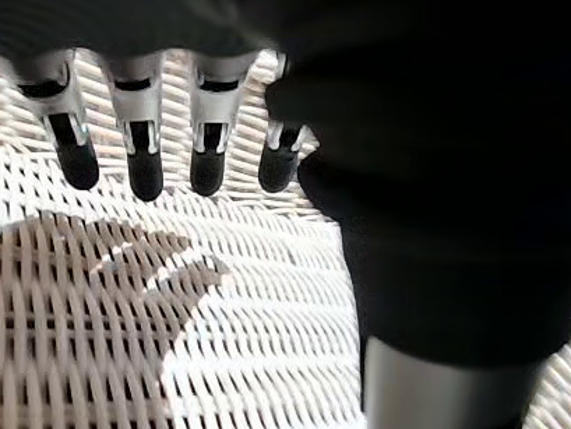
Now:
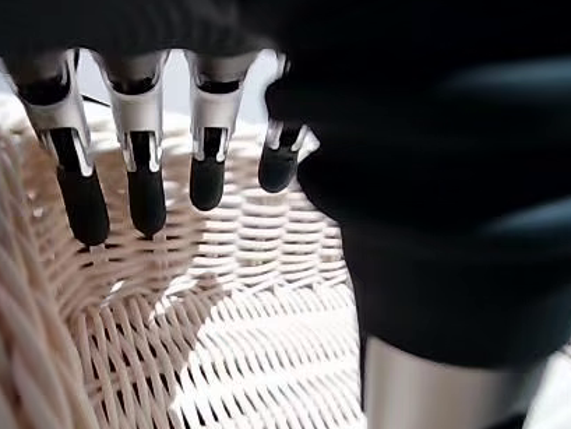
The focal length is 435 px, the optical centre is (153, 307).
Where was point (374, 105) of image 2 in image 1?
on the gripper
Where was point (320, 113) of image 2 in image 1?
on the gripper
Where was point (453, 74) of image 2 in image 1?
on the gripper
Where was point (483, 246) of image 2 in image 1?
on the gripper
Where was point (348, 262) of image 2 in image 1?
on the gripper
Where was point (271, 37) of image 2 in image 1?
on the gripper
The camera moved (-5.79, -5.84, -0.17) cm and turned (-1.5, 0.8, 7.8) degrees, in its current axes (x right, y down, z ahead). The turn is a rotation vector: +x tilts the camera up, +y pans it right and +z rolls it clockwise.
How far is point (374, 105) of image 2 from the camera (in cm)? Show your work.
Same point in image 1: it moves with the camera, so can't triangulate
Depth: about 4.9 cm
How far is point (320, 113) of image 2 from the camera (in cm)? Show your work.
Same point in image 1: it moves with the camera, so can't triangulate
Depth: about 5.5 cm
